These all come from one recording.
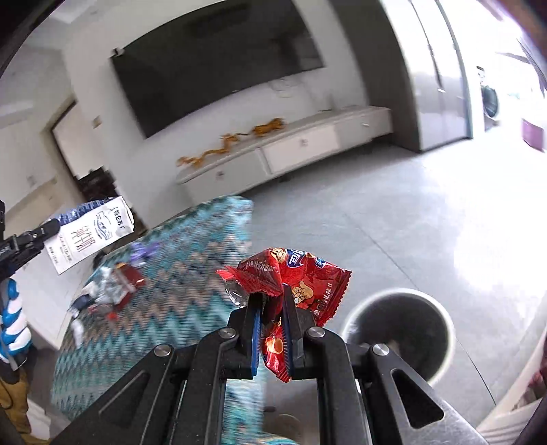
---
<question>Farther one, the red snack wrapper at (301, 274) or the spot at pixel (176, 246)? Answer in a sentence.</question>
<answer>The spot at pixel (176, 246) sits farther back.</answer>
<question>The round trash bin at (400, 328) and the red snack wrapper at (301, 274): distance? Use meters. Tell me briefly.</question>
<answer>0.482 m</answer>
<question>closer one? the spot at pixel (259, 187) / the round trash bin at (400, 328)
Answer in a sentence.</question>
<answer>The round trash bin at (400, 328) is the nearer one.</answer>
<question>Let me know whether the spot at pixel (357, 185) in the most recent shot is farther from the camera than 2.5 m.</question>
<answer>No</answer>
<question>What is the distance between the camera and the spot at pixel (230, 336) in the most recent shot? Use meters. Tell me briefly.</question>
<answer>About 0.076 m.</answer>
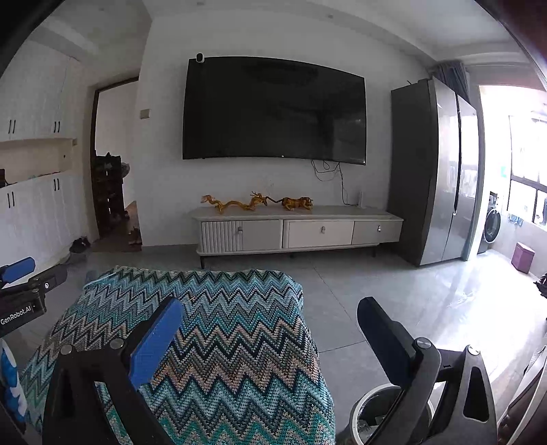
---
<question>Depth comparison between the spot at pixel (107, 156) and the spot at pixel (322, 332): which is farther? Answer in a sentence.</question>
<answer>That's the spot at pixel (107, 156).</answer>
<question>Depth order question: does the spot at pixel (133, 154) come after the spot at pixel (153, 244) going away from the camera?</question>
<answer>No</answer>
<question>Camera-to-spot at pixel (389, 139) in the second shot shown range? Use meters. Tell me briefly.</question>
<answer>About 1.707 m from the camera.</answer>
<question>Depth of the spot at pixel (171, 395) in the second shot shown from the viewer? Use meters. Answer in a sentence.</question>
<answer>I'd say 0.229 m.</answer>
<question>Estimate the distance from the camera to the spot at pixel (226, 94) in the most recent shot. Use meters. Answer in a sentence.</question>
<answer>It's 1.315 m away.</answer>
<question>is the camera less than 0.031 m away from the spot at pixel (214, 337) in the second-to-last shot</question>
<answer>No</answer>
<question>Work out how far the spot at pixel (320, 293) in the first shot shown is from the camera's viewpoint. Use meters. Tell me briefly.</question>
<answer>Somewhere near 0.124 m.</answer>
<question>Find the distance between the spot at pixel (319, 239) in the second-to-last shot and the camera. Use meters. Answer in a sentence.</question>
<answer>Its depth is about 1.011 m.</answer>
